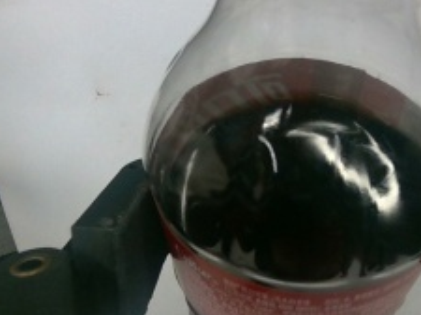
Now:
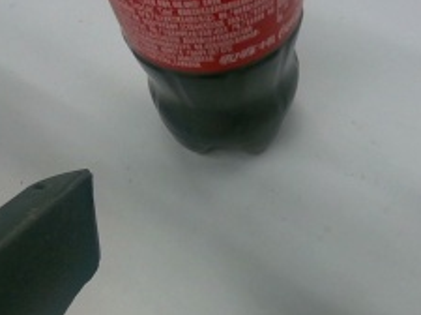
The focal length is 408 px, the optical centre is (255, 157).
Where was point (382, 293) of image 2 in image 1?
out of view
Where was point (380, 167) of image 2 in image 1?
out of view
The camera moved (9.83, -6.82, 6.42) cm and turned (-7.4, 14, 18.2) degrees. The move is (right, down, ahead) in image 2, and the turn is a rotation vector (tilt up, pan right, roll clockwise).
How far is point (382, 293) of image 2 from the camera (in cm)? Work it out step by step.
Same point in image 1: out of view, so can't triangulate
Depth ≈ 15.4 cm
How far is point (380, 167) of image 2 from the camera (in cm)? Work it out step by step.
Same point in image 1: out of view, so can't triangulate
Depth ≈ 17.9 cm
